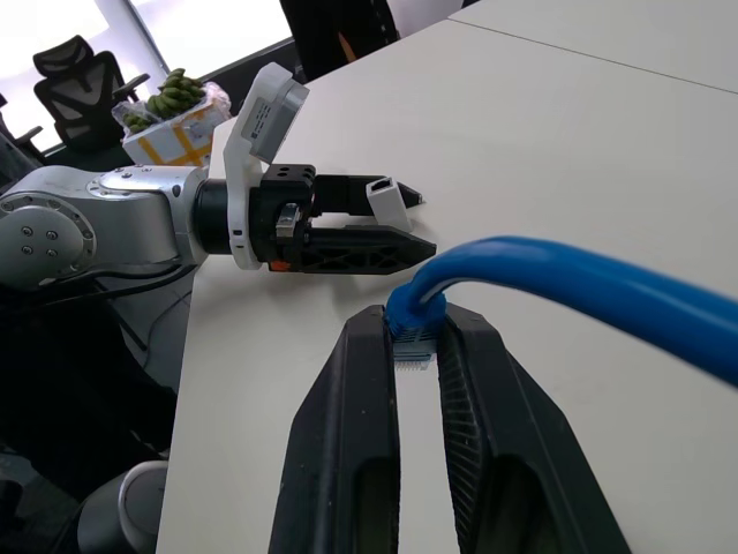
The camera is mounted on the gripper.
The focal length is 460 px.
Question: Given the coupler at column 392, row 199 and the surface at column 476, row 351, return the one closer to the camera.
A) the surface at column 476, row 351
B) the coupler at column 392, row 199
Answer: A)

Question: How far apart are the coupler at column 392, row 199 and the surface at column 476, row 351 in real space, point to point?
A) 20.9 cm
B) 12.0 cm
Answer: A)

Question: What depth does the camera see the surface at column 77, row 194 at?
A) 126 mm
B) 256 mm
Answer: B)

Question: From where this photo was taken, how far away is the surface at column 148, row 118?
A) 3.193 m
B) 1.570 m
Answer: B)

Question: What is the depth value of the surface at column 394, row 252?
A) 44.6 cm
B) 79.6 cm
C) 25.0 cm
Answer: C)

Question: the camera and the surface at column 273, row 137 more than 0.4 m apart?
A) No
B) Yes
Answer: A)

